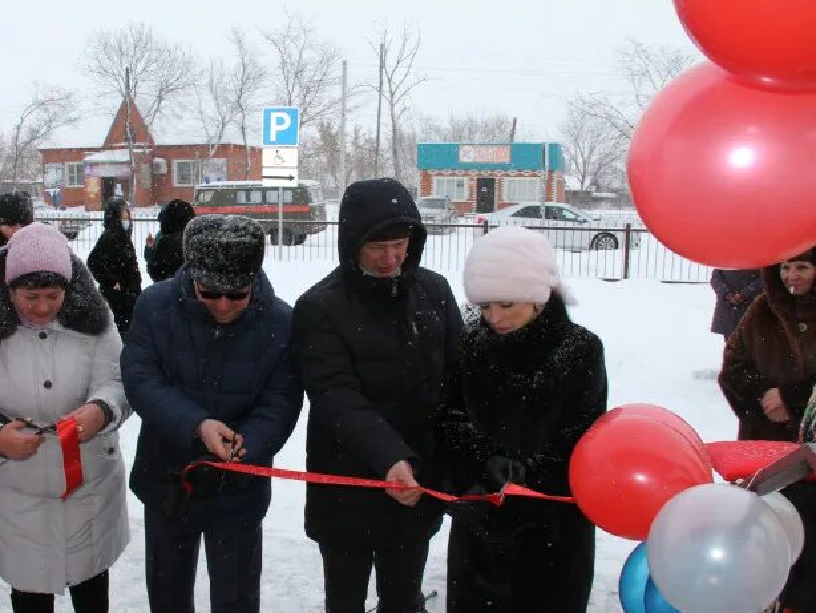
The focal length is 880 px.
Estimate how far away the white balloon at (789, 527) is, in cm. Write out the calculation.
Opposite edges: (768, 493), (796, 561)
True size ≈ 13.8 cm
Size in pixels = √((796 - 768)² + (561 - 493)²) = 74 px
Distance = focal length · true size / size in pixels = 880 · 13.8 / 74 = 164.1 cm
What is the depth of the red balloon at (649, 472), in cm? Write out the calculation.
Opposite edges: (583, 514), (687, 422)
True size ≈ 31.1 cm
Size in pixels = √((687 - 583)² + (514 - 422)²) = 139 px
Distance = focal length · true size / size in pixels = 880 · 31.1 / 139 = 196.9 cm
